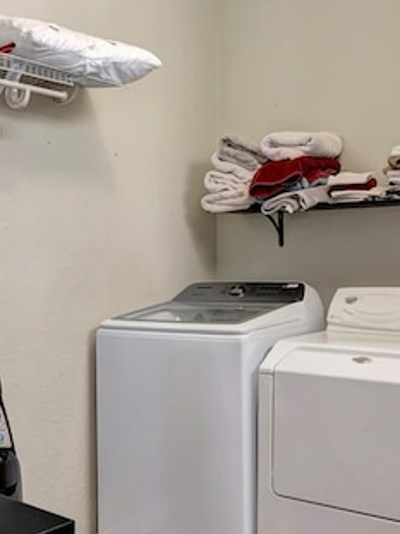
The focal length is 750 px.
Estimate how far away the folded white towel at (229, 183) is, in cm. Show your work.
Opposite edges: (203, 179), (247, 188)
Real span ≈ 19.1 cm
Apparent span = √((247 − 203)² + (188 − 179)²) = 45 px
Depth = focal length × real span / apparent span = 750 × 19.1 / 45 = 318.3 cm
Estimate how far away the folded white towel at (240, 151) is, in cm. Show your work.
Opposite edges: (219, 140), (268, 159)
Real span ≈ 22.1 cm
Apparent span = √((268 − 219)² + (159 − 140)²) = 53 px
Depth = focal length × real span / apparent span = 750 × 22.1 / 53 = 312.7 cm
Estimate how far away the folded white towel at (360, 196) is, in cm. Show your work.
Opposite edges: (328, 198), (385, 193)
Real span ≈ 21.5 cm
Apparent span = √((385 − 328)² + (198 − 193)²) = 57 px
Depth = focal length × real span / apparent span = 750 × 21.5 / 57 = 282.9 cm
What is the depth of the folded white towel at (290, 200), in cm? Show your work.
Opposite edges: (260, 210), (328, 193)
Real span ≈ 27.4 cm
Apparent span = √((328 − 260)² + (210 − 193)²) = 70 px
Depth = focal length × real span / apparent span = 750 × 27.4 / 70 = 293.6 cm
